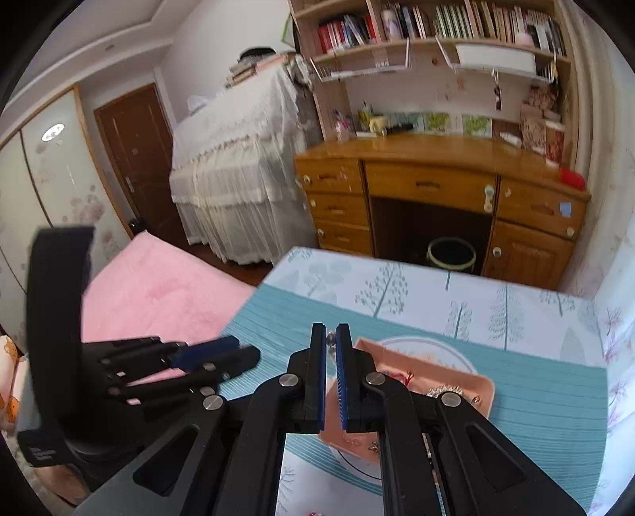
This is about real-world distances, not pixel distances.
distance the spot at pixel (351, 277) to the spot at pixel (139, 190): 120.1 inches
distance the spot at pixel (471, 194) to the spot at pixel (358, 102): 35.6 inches
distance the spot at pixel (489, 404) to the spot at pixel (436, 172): 28.9 inches
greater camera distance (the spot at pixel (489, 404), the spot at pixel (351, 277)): the spot at pixel (351, 277)
